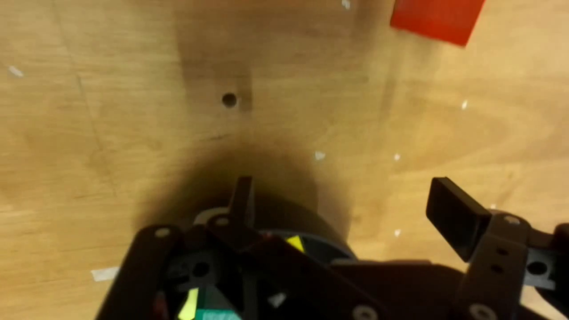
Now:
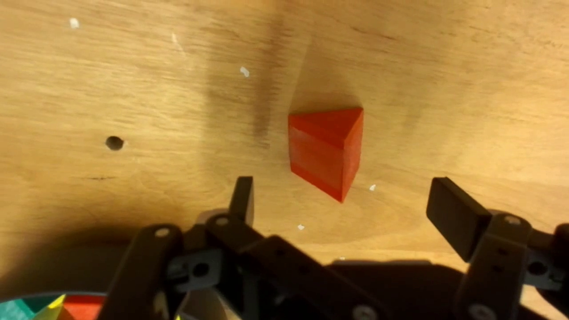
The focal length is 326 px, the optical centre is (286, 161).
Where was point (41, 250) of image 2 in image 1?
[170, 215]
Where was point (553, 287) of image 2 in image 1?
on the gripper
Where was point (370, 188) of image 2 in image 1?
[463, 106]
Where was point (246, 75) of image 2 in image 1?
[347, 7]
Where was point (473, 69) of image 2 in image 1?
out of view
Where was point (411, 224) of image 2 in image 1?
[501, 136]
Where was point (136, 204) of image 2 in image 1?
[250, 158]
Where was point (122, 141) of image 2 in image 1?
[235, 97]
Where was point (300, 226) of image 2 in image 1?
[397, 155]
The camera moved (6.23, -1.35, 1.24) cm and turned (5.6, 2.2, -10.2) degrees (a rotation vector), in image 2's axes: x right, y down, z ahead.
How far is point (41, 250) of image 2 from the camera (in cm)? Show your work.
Match in image 1: (170, 215)
Lens distortion: small
With the camera's turn undone = (170, 215) rotated by (-5.6, -2.2, 10.2) degrees = (143, 226)
Disparity in x = 143 - 41 = 102 px
Pixels from centre = 143 - 286 = -143 px
Depth = (focal length · move right - pixels from centre · move ahead) / disparity = (326 · 6.23 - (-143) · 1.24) / 102 = (2030.98 - (-177.32)) / 102 = 2208.3 / 102 = 21.7 cm
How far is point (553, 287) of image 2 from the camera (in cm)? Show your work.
Match in image 1: it moves with the camera, so can't triangulate
Depth by eye ≈ 11.3 cm
